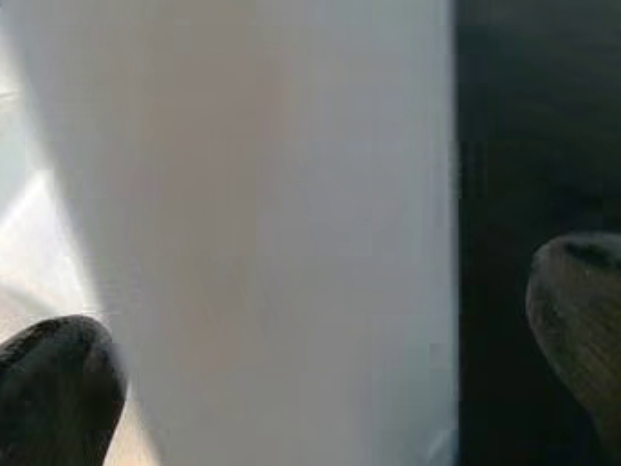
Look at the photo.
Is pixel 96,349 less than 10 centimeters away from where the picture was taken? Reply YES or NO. YES.
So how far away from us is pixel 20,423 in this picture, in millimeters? 72 millimeters.
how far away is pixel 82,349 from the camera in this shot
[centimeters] 8.2 centimeters.
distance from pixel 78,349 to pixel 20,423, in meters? 0.012 meters.
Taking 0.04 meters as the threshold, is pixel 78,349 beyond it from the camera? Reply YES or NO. YES.
